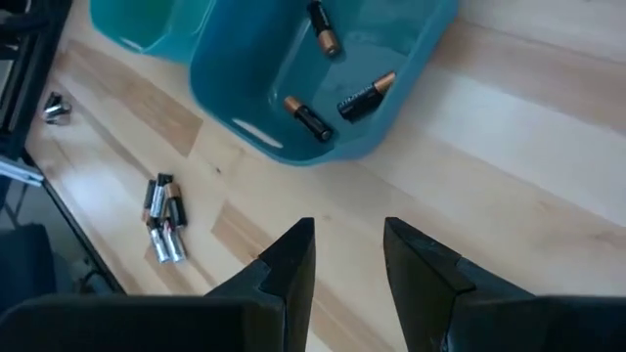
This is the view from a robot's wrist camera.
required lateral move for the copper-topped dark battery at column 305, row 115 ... Left.
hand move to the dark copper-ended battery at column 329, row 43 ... 0.0 inches to the left / 2.7 inches up / 7.0 inches forward.
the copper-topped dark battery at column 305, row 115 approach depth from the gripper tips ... 6.3 inches.
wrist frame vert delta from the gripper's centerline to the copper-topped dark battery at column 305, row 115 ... 0.5 inches up.
